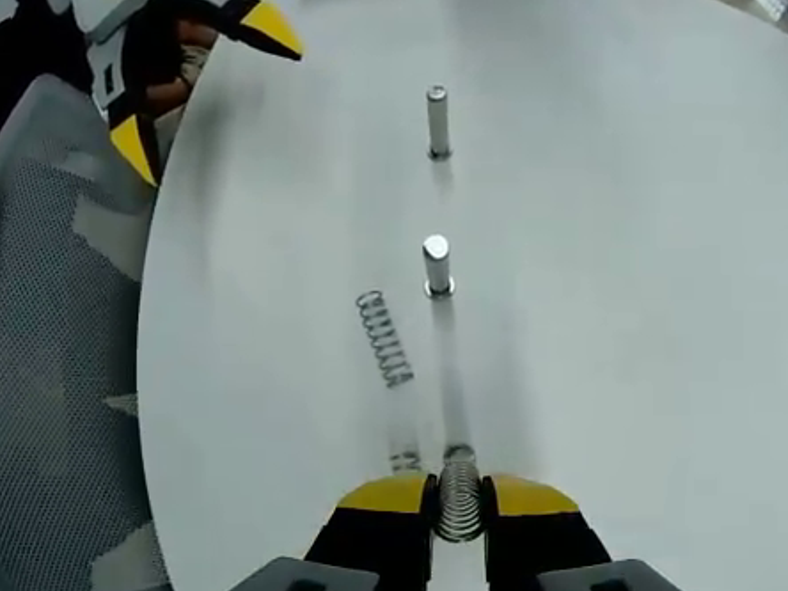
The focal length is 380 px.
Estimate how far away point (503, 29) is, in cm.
28.3
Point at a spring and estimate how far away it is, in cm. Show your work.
Pixel: (387, 348)
Edge pixels: (365, 293), (400, 383)
Size in pixels = sqrt((400 - 365)^2 + (383 - 293)^2) = 97 px
Actual size: about 5.7 cm
Depth = focal length * actual size / size in pixels = 380 * 5.7 / 97 = 22.3 cm
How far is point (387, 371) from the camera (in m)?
0.203
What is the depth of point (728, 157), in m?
0.251
